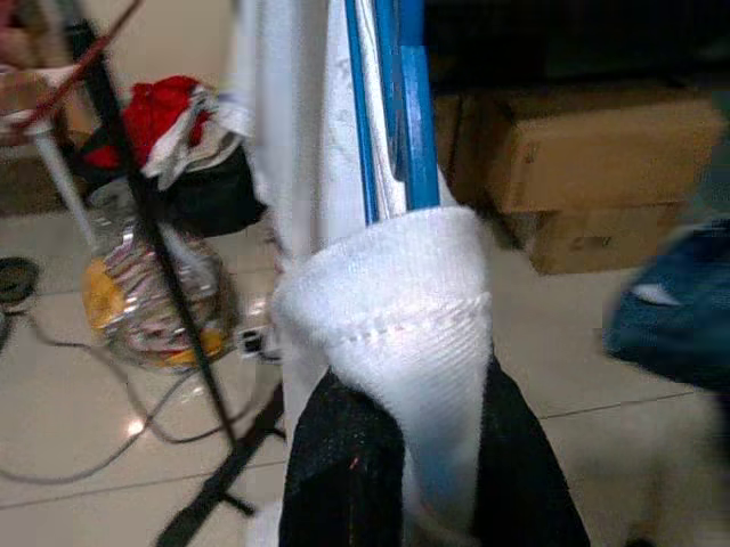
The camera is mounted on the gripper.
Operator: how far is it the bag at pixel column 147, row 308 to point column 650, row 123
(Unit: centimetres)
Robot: 115.7
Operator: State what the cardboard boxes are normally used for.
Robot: Cardboard boxes are normally used for storing or shipping things.
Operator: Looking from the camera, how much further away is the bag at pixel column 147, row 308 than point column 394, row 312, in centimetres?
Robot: 93.7
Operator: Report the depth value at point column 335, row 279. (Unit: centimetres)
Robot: 6.9
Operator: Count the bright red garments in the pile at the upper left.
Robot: There is one bright red garment in the pile.
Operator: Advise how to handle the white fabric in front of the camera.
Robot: Grip it gently, without snagging or stretching it.
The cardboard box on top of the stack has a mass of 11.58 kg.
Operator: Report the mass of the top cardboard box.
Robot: 11.58 kg
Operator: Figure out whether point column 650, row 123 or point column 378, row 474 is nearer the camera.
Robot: point column 378, row 474
